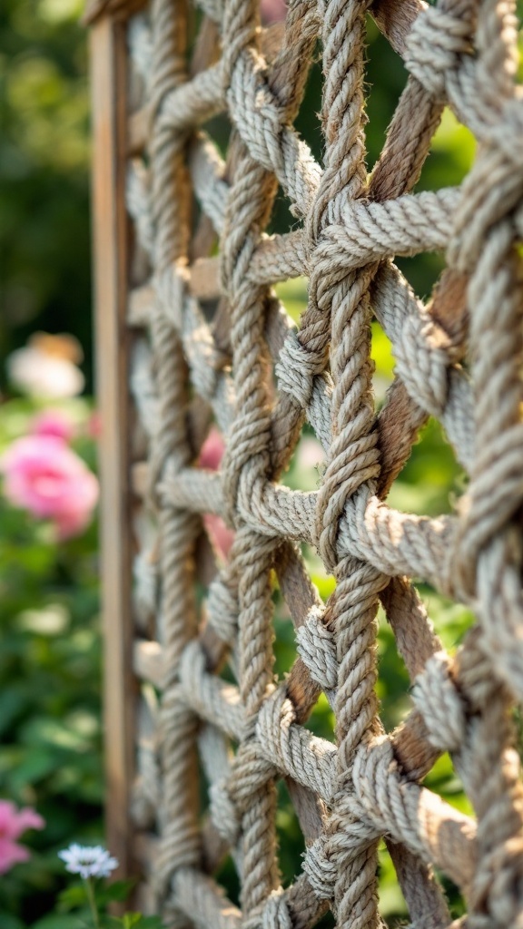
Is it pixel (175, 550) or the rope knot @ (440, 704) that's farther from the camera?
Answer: pixel (175, 550)
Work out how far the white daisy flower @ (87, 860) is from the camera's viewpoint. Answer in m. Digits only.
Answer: 1.22
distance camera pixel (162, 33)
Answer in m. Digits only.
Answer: 1.36
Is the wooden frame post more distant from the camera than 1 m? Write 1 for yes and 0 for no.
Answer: 1
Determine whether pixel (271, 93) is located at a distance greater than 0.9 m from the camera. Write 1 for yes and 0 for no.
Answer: 1
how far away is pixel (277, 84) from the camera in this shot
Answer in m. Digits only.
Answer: 1.16
